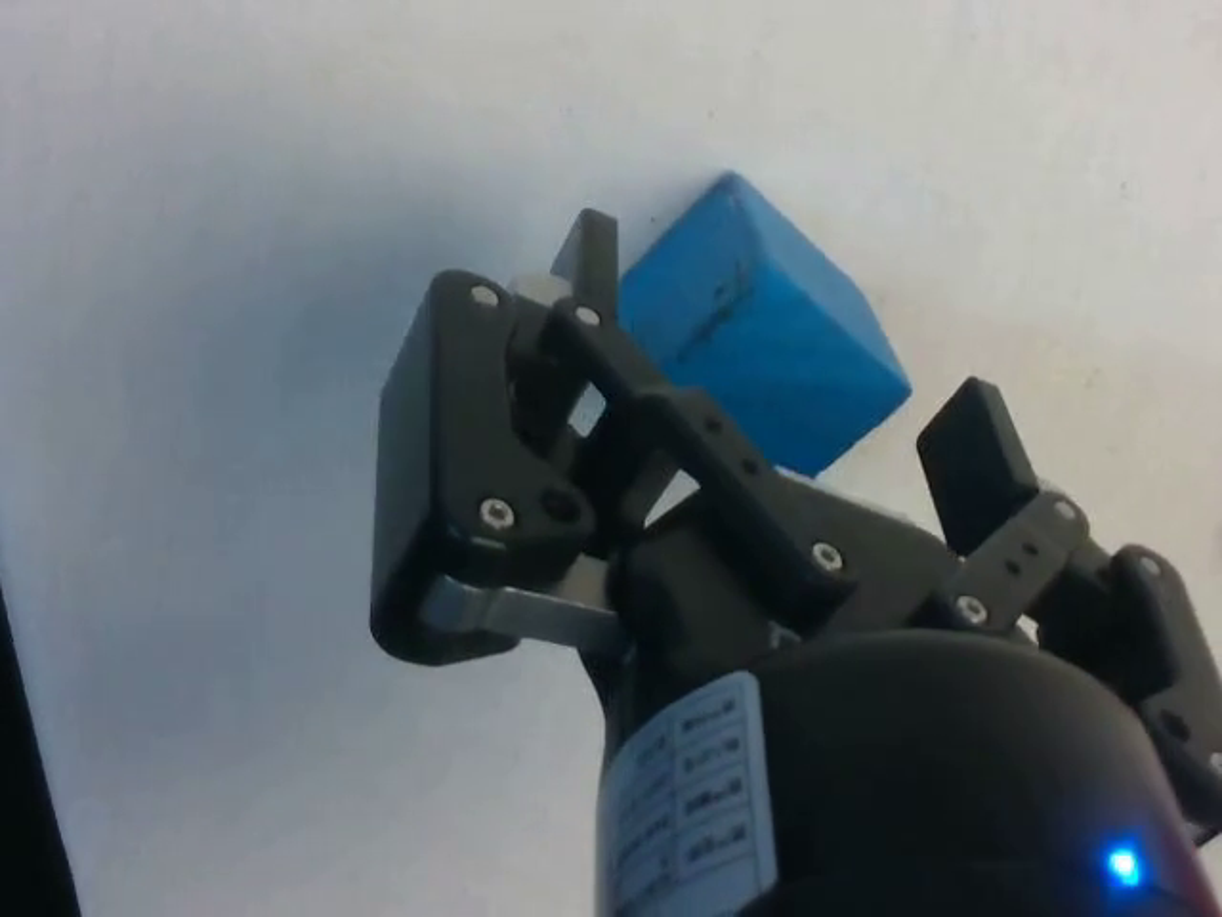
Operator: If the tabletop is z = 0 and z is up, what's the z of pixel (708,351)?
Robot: Around 5.3 cm.
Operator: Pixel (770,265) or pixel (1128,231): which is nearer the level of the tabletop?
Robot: Pixel (1128,231).
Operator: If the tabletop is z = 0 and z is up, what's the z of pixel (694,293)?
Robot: Around 3.6 cm.
